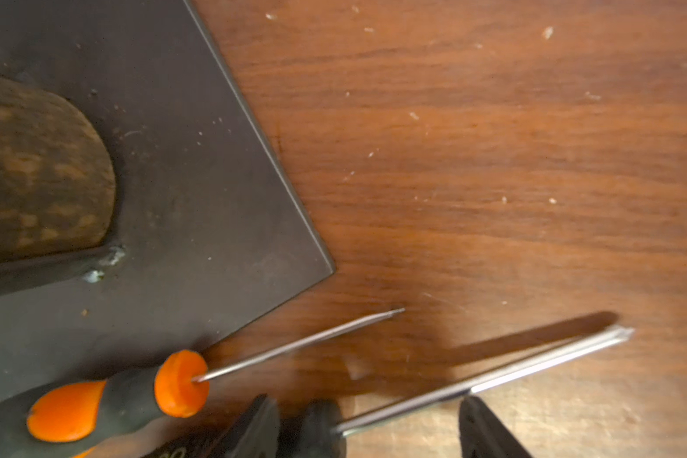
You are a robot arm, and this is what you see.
If tape were laid horizontally from the left edge of the picture, which would it reach only using more tape, the orange-and-grey screwdriver near (80, 413) or the black-handled screwdriver near (481, 381)?
Answer: The black-handled screwdriver
Suppose I rotate this shot 90° clockwise to make it portrait. Will the orange-and-grey screwdriver near (80, 413) sit higher or lower in the frame than the black-handled screwdriver near (481, 381)?
Answer: Higher
Hooking the dark base plate near (162, 176) and towing it rightward across the picture would take it which way, away from the centre or toward the centre?
Answer: Toward the centre
